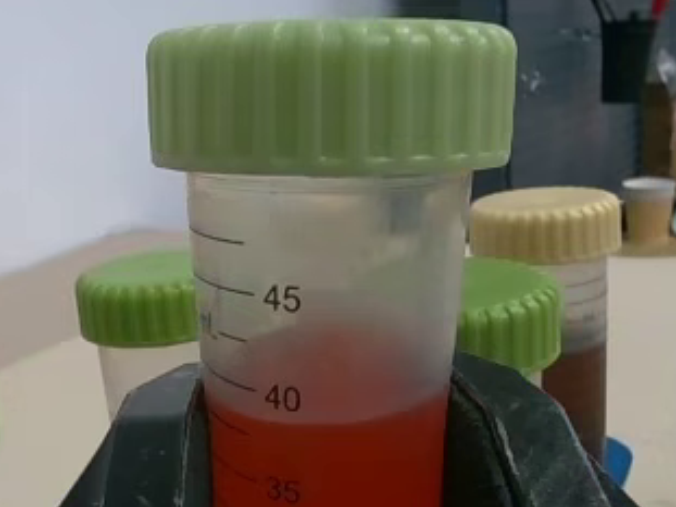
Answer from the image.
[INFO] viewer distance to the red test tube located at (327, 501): 77mm
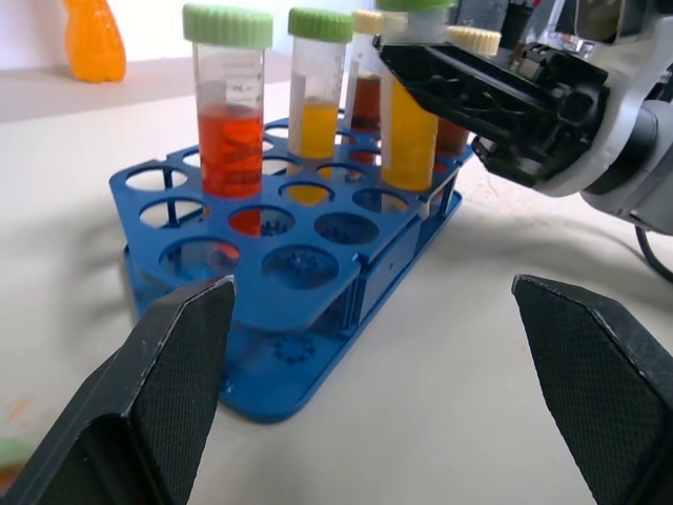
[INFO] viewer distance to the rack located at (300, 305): 132mm
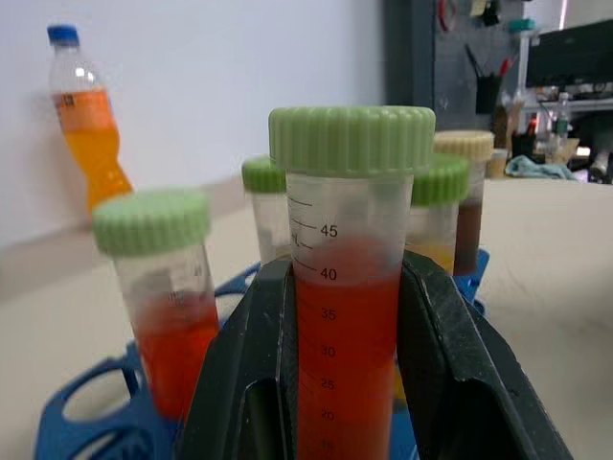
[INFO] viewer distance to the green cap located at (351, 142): 65mm
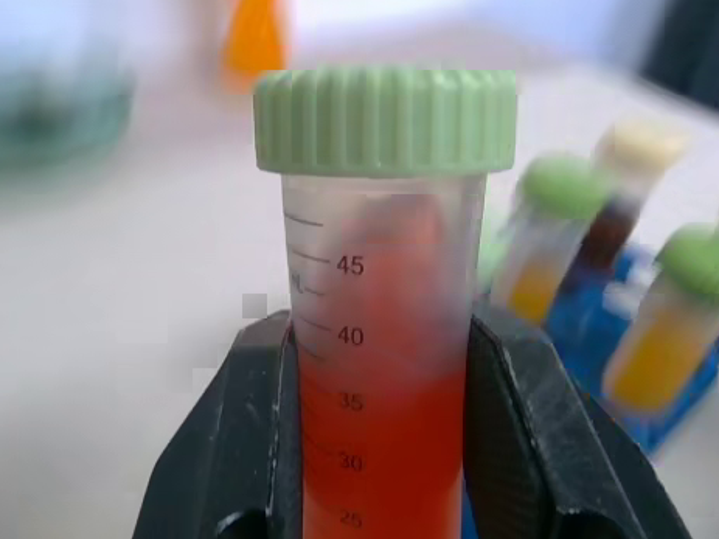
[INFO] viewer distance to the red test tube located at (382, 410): 79mm
